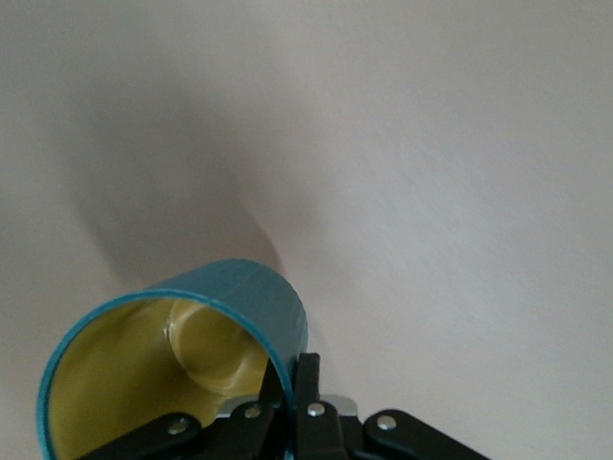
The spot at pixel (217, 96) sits 24.7 centimeters from the camera.
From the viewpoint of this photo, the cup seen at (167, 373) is 19.6 centimeters away.
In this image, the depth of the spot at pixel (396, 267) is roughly 26.2 centimeters.
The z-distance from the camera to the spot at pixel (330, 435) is 10.6 centimeters.
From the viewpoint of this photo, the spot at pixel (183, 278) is 16.4 centimeters away.
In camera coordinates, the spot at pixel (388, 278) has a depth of 26.4 centimeters.
